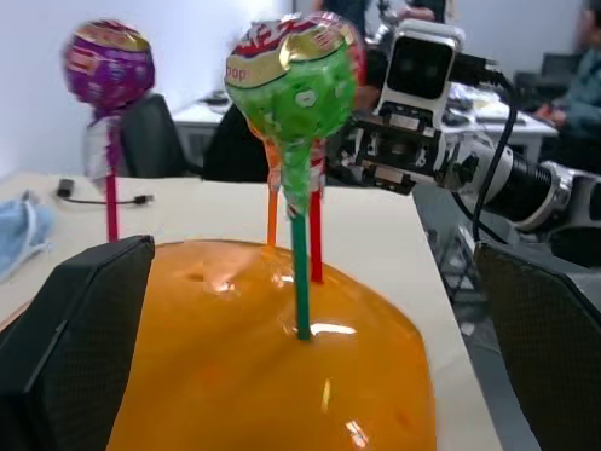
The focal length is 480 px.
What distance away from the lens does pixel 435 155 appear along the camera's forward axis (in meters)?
0.363

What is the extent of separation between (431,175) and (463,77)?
0.250ft

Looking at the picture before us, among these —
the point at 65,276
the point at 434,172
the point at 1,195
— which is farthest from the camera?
the point at 1,195

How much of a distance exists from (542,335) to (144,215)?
69.8 cm

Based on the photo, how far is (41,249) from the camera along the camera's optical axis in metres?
0.585

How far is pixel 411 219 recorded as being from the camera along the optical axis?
2.414ft

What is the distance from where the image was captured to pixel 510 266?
9.0 cm

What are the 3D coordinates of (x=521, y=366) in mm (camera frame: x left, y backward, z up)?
(-38, -82, -24)

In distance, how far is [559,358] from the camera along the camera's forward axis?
0.074 meters

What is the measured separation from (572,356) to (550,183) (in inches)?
15.08

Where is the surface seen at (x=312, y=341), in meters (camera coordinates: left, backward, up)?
(-0.004, -0.144, -0.035)

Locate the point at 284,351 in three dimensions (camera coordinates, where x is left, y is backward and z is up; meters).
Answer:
(0.005, -0.139, -0.037)

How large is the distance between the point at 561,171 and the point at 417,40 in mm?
193

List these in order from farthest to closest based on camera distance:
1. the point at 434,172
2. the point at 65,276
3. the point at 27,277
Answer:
the point at 27,277 > the point at 434,172 > the point at 65,276

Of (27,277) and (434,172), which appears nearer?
(434,172)

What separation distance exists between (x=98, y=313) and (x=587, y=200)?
0.435 metres

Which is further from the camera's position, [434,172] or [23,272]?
[23,272]

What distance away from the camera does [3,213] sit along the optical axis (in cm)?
63.7

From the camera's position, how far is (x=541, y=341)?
3.08 inches

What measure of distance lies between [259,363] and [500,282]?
0.070 metres

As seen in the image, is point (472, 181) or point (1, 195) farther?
point (1, 195)

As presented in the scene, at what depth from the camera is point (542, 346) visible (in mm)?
78

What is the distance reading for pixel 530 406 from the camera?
80 mm
